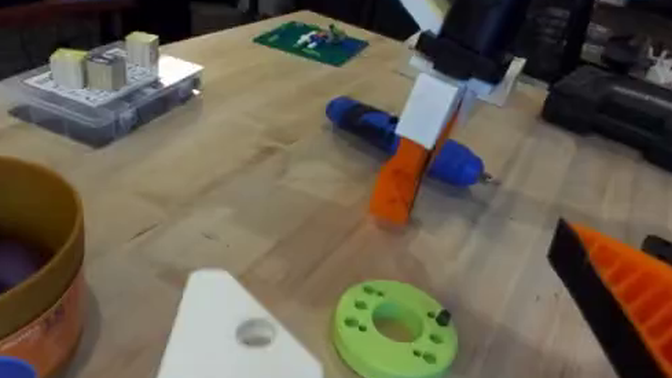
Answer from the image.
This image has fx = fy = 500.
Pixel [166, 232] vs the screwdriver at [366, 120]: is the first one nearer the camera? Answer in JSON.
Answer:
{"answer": true}
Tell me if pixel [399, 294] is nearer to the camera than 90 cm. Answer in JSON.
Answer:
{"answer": true}
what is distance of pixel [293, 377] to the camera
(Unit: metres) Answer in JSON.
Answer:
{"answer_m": 0.098}
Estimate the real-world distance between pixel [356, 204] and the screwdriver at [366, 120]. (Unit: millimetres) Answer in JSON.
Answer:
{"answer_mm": 136}
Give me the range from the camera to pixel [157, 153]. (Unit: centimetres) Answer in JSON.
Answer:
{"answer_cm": 51.6}
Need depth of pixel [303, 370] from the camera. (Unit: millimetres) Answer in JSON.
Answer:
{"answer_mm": 99}
